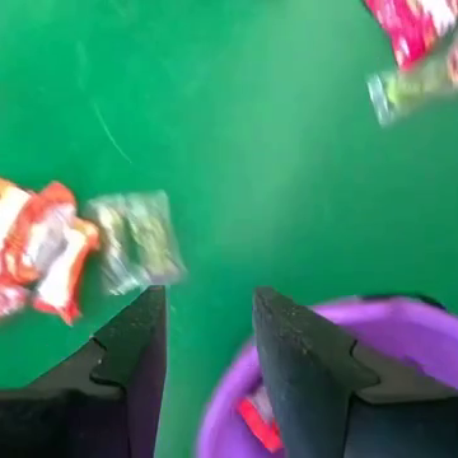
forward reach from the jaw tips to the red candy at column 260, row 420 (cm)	13.0
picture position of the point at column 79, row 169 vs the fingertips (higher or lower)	higher
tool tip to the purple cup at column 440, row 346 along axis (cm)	7.1
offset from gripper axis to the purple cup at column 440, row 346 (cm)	11.9 to the right and 6.4 down
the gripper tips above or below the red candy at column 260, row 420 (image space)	above
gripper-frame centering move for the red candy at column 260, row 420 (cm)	5.0 to the right and 16.7 down
